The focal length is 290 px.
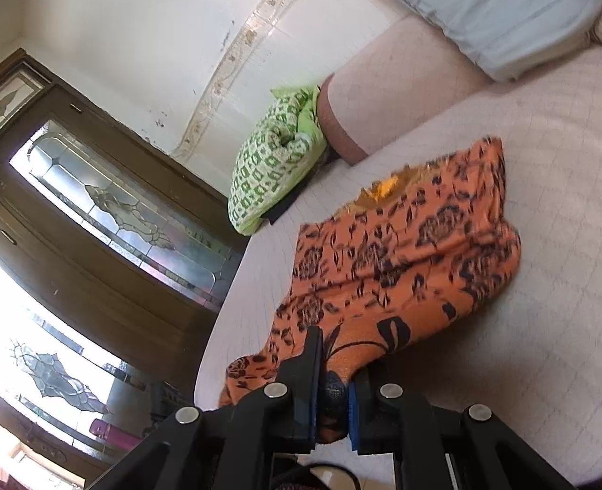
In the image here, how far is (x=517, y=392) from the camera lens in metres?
0.17

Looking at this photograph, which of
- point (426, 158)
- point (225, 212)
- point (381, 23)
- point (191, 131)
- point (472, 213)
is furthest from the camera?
point (225, 212)

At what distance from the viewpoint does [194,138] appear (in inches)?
56.42

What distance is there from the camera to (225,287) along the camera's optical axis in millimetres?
1477

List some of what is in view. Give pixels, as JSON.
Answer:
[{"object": "sheet", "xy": [582, 231]}]

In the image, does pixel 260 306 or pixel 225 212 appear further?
pixel 225 212

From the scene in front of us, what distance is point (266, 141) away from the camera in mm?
781

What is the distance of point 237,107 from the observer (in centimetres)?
119.6

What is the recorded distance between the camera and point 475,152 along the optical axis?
0.36 metres

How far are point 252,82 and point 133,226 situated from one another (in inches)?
34.29

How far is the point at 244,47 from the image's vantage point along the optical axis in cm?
94.1

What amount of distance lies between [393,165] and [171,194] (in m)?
1.22

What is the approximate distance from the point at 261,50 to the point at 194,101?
0.47m

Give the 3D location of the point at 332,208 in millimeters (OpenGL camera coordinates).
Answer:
(81, 95, -743)

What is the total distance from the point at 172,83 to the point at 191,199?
63.5cm

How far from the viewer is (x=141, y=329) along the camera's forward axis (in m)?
1.14

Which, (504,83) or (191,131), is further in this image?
(191,131)

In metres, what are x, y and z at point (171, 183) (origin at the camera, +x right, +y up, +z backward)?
(-0.710, 0.334, -1.443)
